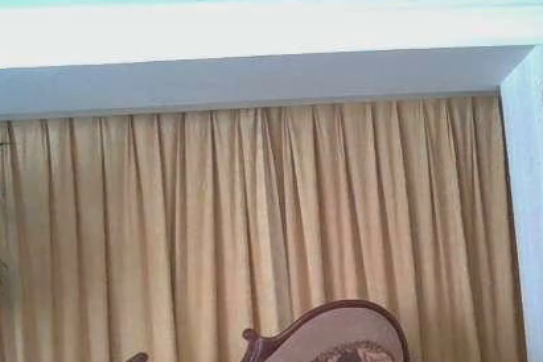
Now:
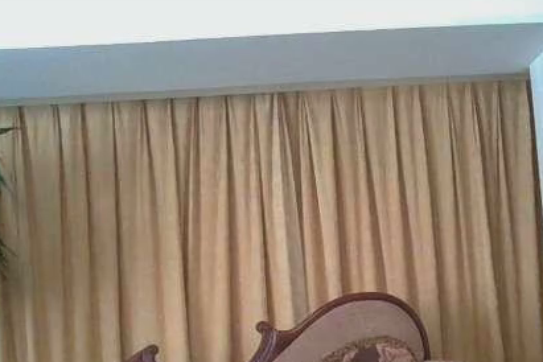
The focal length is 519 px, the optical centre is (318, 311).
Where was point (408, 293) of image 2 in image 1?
[389, 301]
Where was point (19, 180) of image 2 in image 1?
[8, 193]
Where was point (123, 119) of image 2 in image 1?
[110, 133]
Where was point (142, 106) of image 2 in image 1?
[129, 120]
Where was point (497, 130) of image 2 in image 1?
[471, 143]
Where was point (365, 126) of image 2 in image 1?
[345, 140]
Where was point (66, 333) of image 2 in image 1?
[56, 342]
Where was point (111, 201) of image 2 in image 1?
[100, 213]
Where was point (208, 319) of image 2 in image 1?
[195, 327]
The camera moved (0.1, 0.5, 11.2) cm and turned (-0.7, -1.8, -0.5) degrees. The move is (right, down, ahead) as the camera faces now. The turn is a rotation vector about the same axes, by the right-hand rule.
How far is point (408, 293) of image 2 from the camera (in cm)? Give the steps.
Same point in image 1: (389, 301)
Lens distortion: small
Corrected for the turn = (389, 301) rotated by (0.7, 1.8, 0.5) degrees = (406, 295)
Parallax in x = 406 - 408 = -2 px, too small to triangulate
Depth ≈ 314.4 cm
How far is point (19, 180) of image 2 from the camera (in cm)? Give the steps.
Same point in image 1: (8, 193)
Lens distortion: small
Corrected for the turn = (8, 193) rotated by (0.7, 1.8, 0.5) degrees = (30, 186)
Parallax in x = 30 - 19 = 11 px
Pixels from centre = 30 - 318 = -288 px
Depth = (focal length * move right - pixels from centre * move ahead) / parallax = (519 * 0.1 - (-288) * 11.2) / 11 = (51.9 - (-3225.6)) / 11 = 3277.5 / 11 = 298.0 cm
